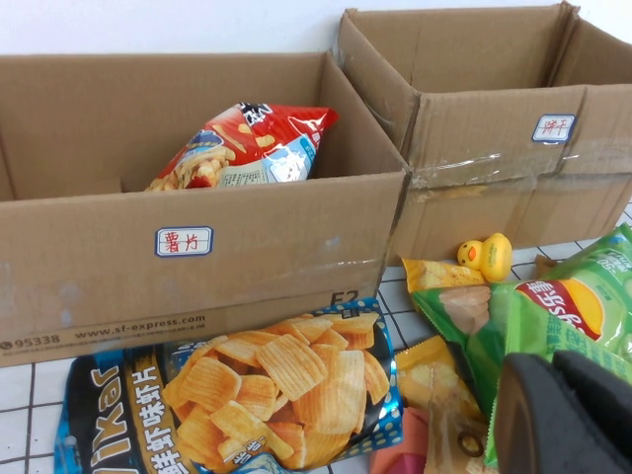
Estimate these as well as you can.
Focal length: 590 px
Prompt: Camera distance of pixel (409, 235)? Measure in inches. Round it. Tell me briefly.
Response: Measured from the camera, pixel (409, 235) is 22 in away.

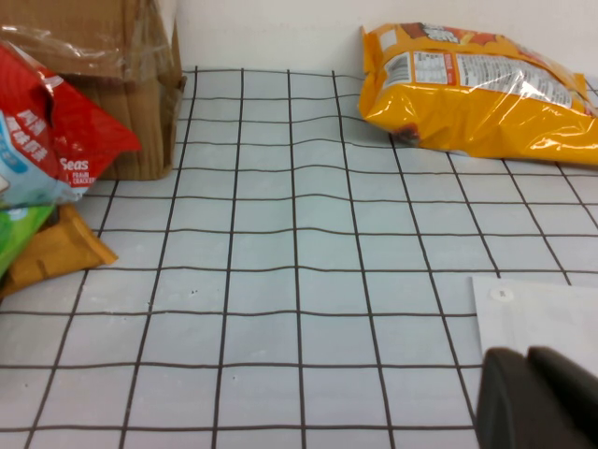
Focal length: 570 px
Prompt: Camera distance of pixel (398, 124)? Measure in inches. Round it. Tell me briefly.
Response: Measured from the camera, pixel (398, 124) is 20 in away.

